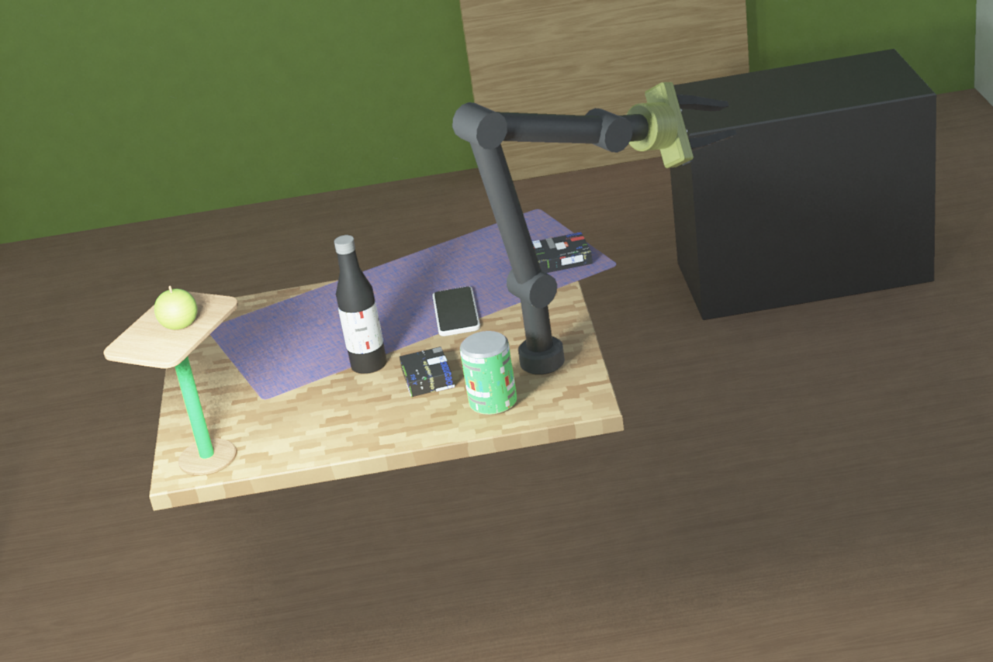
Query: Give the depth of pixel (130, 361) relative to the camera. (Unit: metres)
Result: That's 2.27 m.
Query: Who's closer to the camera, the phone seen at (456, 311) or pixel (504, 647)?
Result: The phone seen at (456, 311) is the nearer one.
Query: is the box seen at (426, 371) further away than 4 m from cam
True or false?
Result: False
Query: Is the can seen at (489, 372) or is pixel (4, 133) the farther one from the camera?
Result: Looks like pixel (4, 133).
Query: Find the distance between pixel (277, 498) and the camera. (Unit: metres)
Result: Close to 3.94 m.
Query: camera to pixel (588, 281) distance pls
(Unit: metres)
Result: Looks like 4.65 m.
